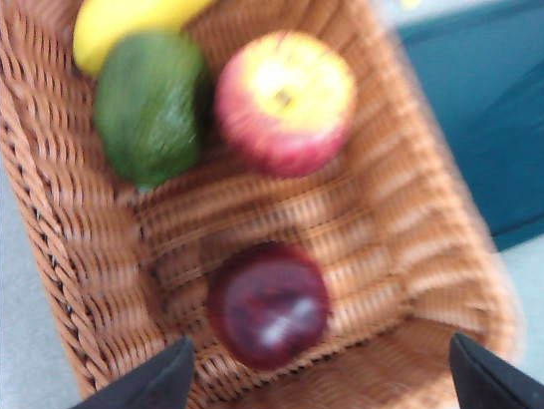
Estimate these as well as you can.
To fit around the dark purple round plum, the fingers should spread 5.5 cm.
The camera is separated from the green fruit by 21.5 cm.
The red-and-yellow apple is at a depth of 21.0 cm.
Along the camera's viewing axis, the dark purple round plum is 20.0 cm out.
